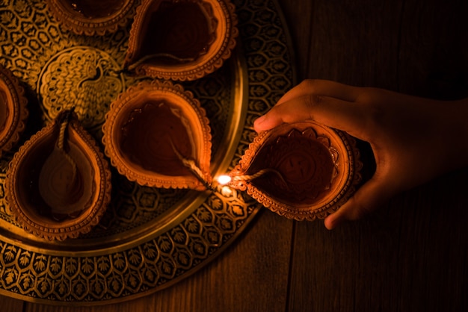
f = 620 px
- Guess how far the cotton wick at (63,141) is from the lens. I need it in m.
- around 0.385 m
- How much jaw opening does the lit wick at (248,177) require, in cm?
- around 0.3 cm
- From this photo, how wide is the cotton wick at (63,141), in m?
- around 0.005 m
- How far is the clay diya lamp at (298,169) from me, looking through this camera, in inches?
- around 14.9 in
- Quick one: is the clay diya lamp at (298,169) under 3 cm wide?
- no
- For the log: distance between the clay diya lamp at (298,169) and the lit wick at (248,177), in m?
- around 0.035 m
